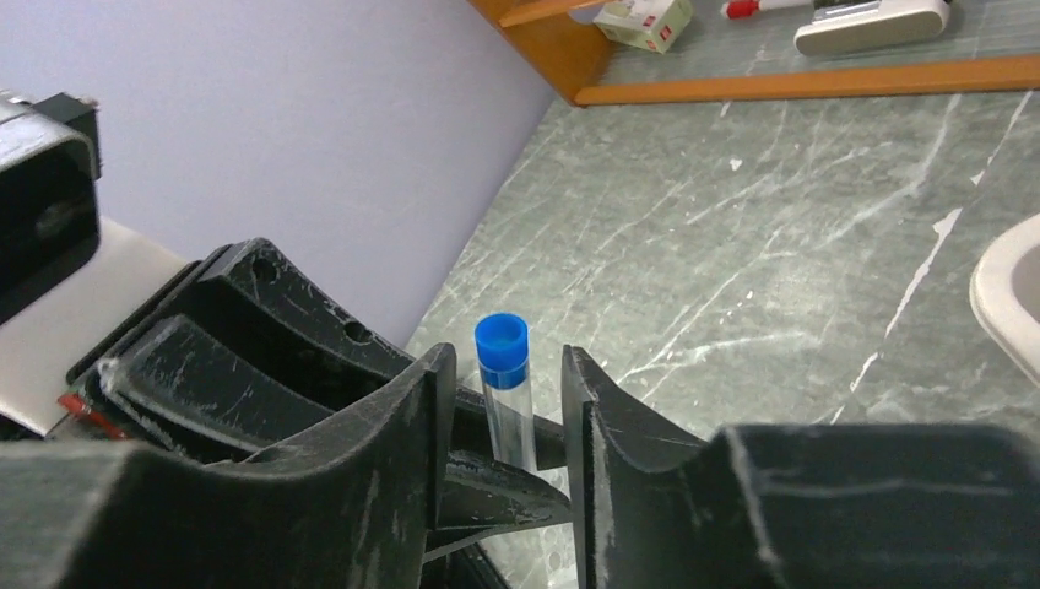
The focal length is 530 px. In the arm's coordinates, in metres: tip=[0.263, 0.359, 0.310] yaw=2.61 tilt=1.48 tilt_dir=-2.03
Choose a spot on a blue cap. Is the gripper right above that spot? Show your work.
Blue cap: at (499, 331)
Going straight down, the gripper lands at: (822, 518)
Offset right in the image ~ 0.015 m (as if seen from straight overhead; perspective puts the point's pixel left of the landing spot)
Offset up in the image ~ -0.005 m (as if seen from straight overhead; perspective puts the point's pixel above the landing spot)
Image right, in the arm's axes = (cos(yaw), sin(yaw)) = (cos(2.61), sin(2.61)) = (-0.862, 0.507)
Image up, in the arm's axes = (-sin(yaw), cos(yaw)) = (-0.507, -0.862)
Move = offset right * image right + offset up * image up = 0.015 * (-0.862, 0.507) + (-0.005) * (-0.507, -0.862) = (-0.010, 0.012) m
Target = tip + move = (0.263, 0.359) + (-0.010, 0.012) = (0.253, 0.371) m
Length of the move = sqrt((-0.010)**2 + 0.012**2) = 0.016 m
Lined up (within 0.02 m)? 0.016 < 0.02, so yes
